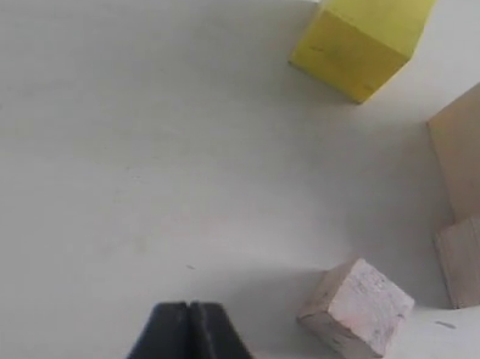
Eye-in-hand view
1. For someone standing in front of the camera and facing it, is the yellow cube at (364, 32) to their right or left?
left
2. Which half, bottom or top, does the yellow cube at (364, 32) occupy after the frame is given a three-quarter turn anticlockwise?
bottom
